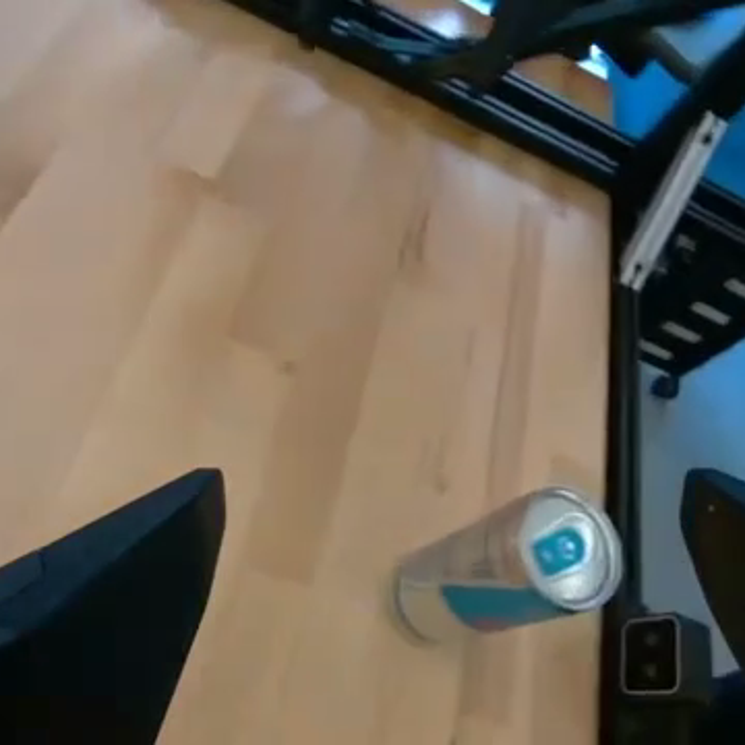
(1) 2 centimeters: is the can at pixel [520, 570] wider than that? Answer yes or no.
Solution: yes
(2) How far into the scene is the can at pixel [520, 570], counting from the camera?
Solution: 0.271 meters
